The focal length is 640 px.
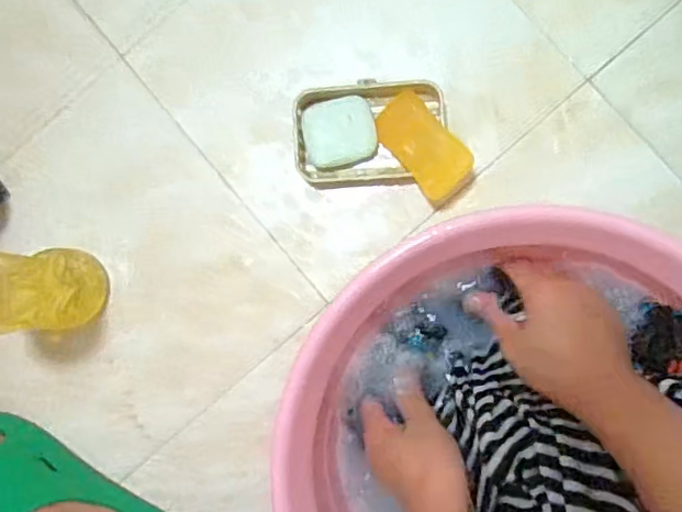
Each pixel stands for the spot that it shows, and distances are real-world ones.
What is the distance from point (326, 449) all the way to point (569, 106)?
1.143 feet

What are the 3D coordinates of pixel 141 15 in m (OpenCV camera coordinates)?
(-0.185, -0.223, 0.594)

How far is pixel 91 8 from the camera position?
0.596m

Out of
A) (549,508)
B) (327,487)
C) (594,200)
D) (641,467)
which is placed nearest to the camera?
(641,467)

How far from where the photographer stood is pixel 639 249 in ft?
1.427

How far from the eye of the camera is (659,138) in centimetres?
53.4

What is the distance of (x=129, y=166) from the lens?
59.3 cm

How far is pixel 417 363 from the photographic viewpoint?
50.9cm

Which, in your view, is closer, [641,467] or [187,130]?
[641,467]

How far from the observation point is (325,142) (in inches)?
21.87

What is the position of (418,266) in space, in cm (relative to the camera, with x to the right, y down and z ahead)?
(5.7, 0.7, 46.5)

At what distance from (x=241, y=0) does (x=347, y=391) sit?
0.364 meters

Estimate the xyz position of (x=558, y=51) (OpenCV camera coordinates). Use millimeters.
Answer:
(189, -178, 546)

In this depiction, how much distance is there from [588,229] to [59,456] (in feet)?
1.570

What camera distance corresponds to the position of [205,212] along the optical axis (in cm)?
58.5

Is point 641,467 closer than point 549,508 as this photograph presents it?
Yes

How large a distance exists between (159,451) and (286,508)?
0.190 meters

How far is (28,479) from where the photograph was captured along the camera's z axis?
1.815 feet

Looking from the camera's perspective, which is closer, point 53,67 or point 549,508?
point 549,508

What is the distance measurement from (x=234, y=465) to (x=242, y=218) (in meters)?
0.220

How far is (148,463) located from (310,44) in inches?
15.90

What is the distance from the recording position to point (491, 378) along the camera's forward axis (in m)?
0.482

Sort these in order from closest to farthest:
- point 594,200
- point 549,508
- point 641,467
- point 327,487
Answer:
point 641,467 → point 549,508 → point 327,487 → point 594,200
